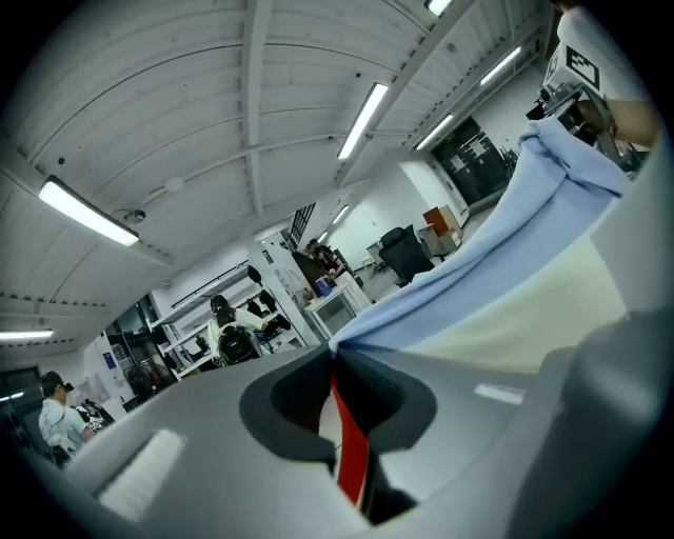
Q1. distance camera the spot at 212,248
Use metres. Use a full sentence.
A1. The z-distance from the camera to the spot at 212,248 is 2.563m.

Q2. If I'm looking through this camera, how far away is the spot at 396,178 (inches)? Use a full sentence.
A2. From the viewpoint of this photo, the spot at 396,178 is 143.3in away.

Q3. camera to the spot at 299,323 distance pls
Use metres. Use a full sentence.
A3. Seen from the camera, the spot at 299,323 lies at a depth of 2.777m.

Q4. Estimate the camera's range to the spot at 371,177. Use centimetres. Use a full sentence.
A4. The range from the camera to the spot at 371,177 is 419.9cm.

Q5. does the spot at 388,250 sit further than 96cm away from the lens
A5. Yes.

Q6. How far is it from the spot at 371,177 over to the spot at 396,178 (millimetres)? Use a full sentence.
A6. The Euclidean distance from the spot at 371,177 to the spot at 396,178 measures 830mm.

